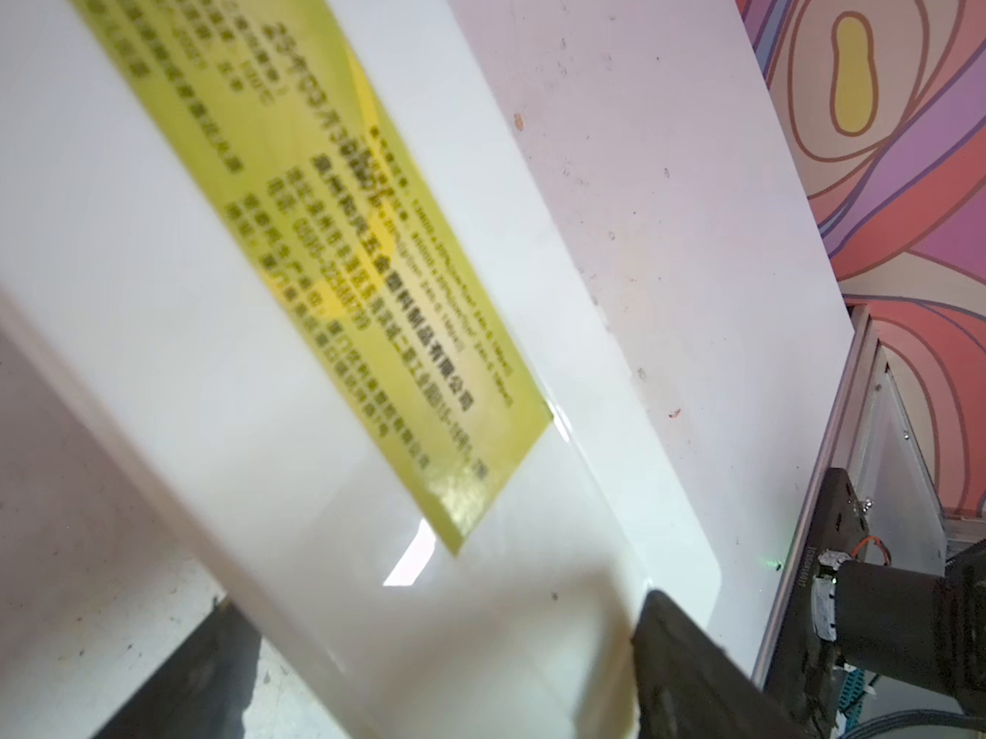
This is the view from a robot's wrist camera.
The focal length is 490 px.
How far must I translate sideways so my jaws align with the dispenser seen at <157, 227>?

Just about 1.3 inches left.

